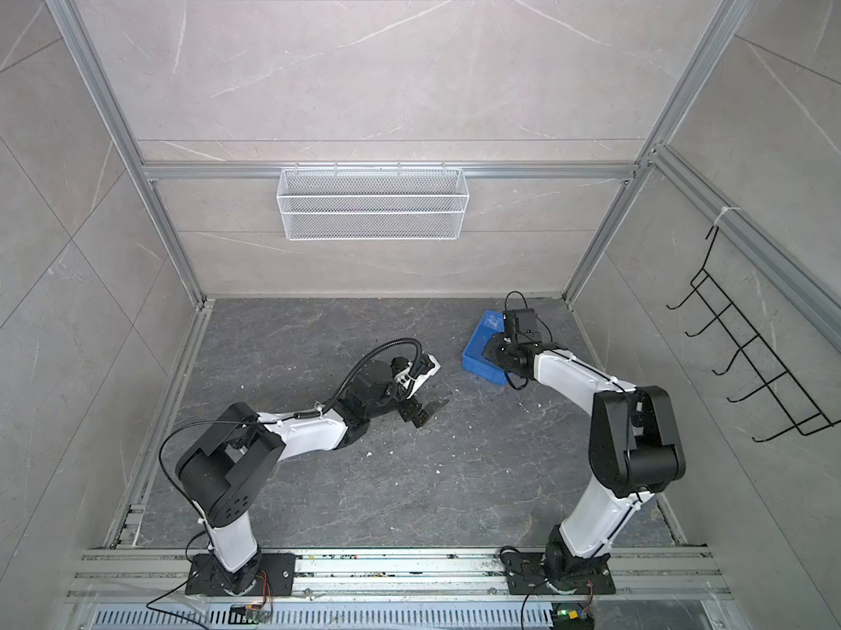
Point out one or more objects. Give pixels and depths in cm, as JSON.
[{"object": "white wire mesh basket", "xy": [424, 210], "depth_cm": 90.0}]
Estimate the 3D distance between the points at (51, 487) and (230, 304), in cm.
65.3
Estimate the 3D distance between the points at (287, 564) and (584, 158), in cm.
112.2
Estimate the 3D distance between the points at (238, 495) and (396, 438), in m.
0.517
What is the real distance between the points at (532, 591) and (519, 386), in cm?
36.6
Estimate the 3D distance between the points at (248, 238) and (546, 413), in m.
0.927
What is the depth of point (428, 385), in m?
1.030
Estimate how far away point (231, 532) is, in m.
0.560
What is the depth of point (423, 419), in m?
0.776
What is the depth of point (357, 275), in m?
1.210
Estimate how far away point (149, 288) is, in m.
1.016
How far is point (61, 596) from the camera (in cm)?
72.2
